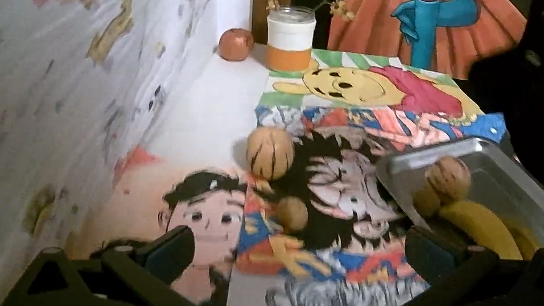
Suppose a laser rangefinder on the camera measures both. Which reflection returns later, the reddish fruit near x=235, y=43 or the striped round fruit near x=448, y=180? the reddish fruit
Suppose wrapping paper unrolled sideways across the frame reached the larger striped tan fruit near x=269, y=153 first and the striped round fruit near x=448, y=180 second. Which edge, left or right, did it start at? left
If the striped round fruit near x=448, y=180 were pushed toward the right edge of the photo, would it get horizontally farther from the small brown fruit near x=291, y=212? yes
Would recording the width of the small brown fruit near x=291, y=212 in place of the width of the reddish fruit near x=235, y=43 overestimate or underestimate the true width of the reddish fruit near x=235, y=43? underestimate
